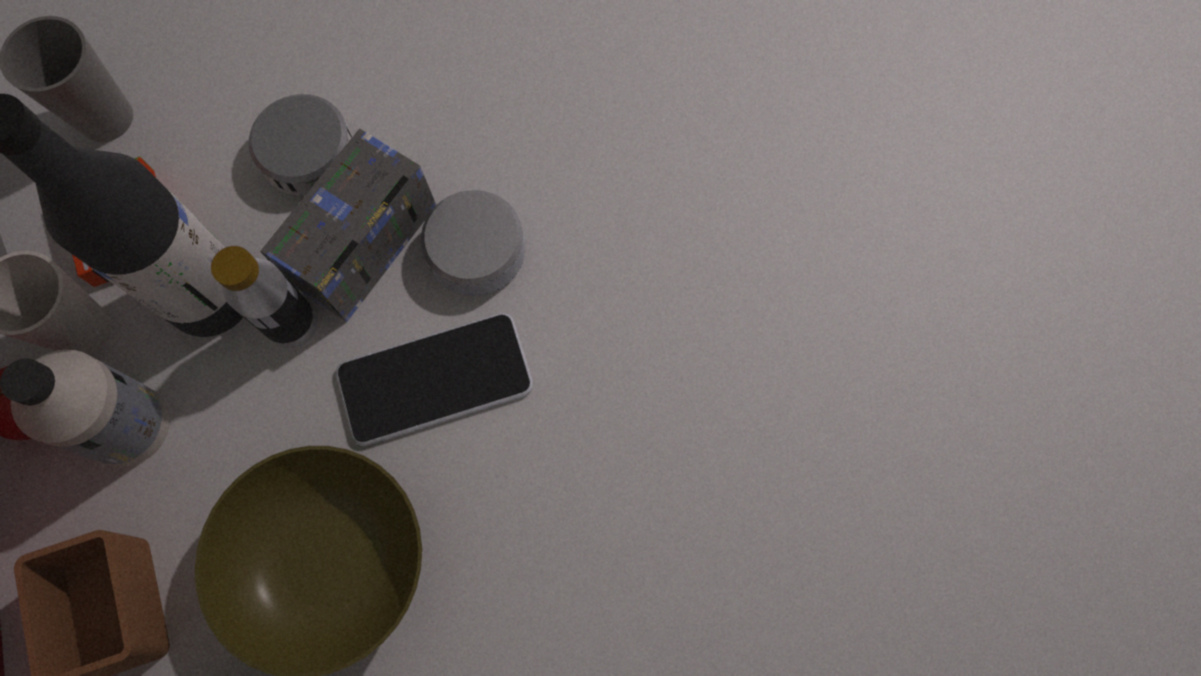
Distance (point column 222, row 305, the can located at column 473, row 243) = 20.8 centimeters.
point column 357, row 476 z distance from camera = 77.1 centimeters.
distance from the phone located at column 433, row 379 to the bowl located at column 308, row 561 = 17.2 centimeters.
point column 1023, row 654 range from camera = 75.0 centimeters.
